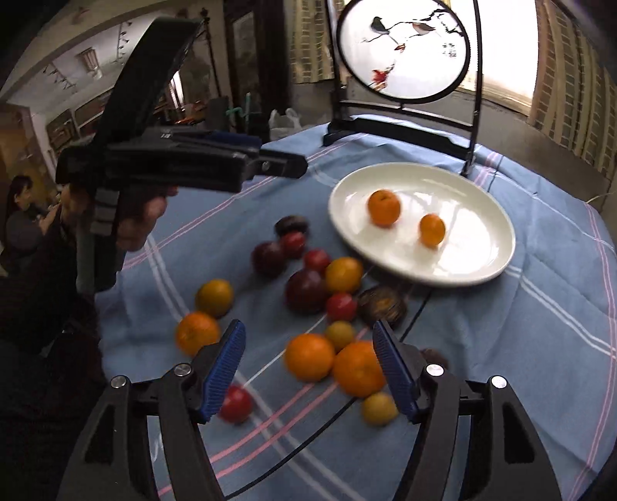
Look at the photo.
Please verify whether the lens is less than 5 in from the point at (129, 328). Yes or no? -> no
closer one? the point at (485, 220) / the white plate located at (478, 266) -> white plate located at (478, 266)
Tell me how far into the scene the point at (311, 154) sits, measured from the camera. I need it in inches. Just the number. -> 19.3
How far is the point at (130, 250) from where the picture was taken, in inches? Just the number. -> 5.8
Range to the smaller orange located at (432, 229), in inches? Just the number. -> 9.5
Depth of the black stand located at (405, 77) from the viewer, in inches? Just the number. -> 14.0
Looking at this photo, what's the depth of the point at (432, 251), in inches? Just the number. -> 10.0
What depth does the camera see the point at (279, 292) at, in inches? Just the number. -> 9.6
